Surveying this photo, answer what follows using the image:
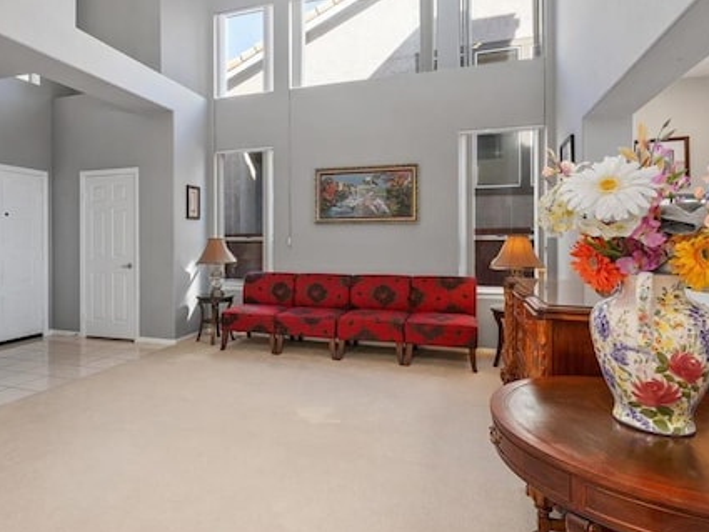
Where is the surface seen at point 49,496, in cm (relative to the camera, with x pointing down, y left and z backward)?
(108, 143, -214)

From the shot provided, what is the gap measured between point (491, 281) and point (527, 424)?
15.1 ft

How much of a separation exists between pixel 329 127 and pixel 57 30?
298 centimetres

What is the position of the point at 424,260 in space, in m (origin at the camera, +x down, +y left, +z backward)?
(-0.06, -0.78, -5.65)

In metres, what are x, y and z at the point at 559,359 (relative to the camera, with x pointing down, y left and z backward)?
(0.36, -0.78, -1.94)

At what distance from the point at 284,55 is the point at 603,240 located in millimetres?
5647

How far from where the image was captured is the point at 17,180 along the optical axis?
5.53m

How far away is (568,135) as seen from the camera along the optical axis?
14.2 ft

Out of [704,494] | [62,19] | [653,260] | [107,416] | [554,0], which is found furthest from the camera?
[554,0]

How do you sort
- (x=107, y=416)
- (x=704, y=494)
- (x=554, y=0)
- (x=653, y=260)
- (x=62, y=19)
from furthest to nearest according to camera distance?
(x=554, y=0) > (x=62, y=19) > (x=107, y=416) > (x=653, y=260) > (x=704, y=494)

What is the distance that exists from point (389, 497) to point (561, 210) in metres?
1.65

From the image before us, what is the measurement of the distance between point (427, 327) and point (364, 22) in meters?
3.81

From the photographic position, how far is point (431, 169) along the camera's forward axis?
18.5ft

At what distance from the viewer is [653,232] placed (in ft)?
3.78

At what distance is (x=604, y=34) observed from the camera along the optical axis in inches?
123

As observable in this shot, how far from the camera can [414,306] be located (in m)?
5.33

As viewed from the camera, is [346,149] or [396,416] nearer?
[396,416]

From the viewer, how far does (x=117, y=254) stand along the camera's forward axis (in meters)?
5.83

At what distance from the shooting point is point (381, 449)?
9.29 ft

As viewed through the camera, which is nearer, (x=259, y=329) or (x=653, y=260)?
(x=653, y=260)

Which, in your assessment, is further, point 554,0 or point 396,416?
point 554,0

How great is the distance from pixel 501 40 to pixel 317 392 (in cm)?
436

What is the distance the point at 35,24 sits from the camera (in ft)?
12.0
